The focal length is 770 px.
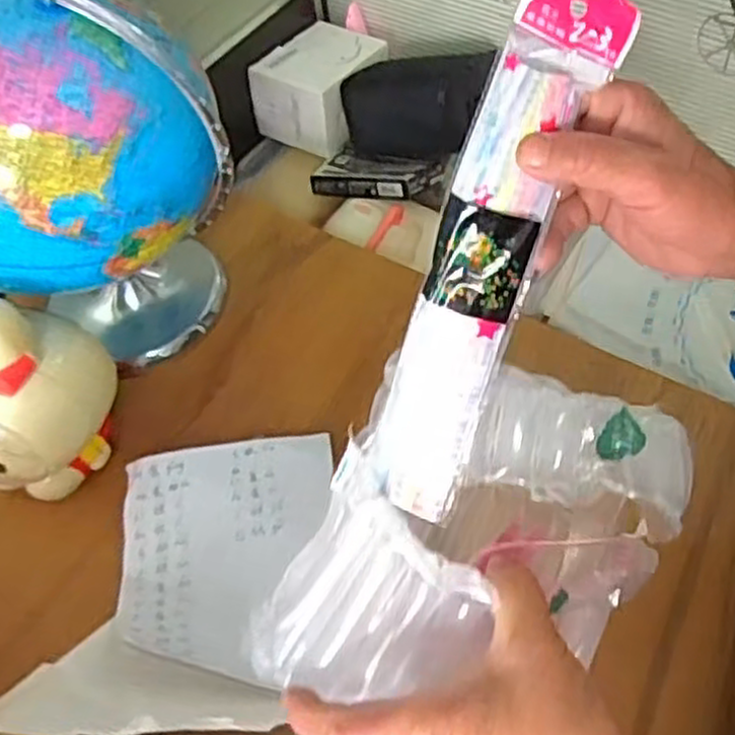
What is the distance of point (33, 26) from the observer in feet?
1.507

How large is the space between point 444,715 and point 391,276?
1.452ft

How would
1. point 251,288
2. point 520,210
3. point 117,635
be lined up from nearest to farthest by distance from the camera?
point 520,210
point 117,635
point 251,288

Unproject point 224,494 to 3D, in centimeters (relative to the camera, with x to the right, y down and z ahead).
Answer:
(-9.7, 8.4, 60.8)

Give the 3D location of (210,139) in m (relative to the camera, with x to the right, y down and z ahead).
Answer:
(-0.105, -0.159, 0.533)

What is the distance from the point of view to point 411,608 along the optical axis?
1.248 ft

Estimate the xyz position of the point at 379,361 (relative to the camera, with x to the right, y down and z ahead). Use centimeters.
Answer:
(1.5, -1.0, 68.8)

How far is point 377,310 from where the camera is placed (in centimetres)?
71.3

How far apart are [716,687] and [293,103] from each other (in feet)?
2.379

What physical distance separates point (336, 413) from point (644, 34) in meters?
0.535

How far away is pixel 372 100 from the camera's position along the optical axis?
2.927 ft

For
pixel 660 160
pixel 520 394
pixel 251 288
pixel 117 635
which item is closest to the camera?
pixel 660 160

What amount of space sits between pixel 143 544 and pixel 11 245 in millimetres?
231

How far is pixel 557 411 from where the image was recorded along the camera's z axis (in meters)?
0.383

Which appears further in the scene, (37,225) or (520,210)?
(37,225)

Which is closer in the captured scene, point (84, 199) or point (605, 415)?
point (605, 415)

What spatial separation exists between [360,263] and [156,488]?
0.862 ft

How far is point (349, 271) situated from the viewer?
2.422 ft

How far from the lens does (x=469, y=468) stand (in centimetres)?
38.1

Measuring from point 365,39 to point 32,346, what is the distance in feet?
2.008

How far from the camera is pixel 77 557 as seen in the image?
612 mm

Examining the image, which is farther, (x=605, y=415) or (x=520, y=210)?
(x=605, y=415)

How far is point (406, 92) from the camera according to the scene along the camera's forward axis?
2.908ft
